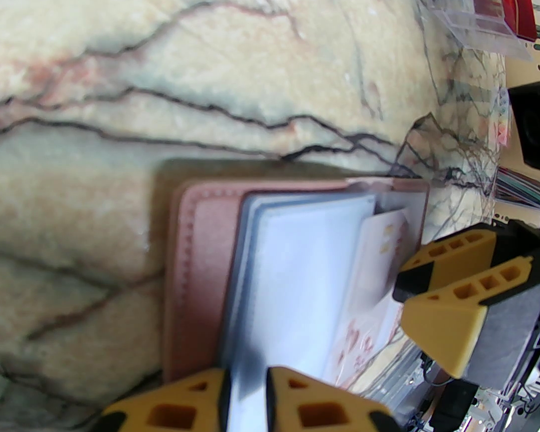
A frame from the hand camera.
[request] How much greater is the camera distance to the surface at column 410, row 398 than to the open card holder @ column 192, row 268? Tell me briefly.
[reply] It's 35.7 centimetres deeper.
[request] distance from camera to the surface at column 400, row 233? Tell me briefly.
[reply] It's roughly 14.4 centimetres from the lens.
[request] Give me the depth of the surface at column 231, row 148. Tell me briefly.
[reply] I'd say 7.8 centimetres.
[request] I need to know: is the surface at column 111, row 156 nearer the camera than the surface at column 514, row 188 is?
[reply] yes
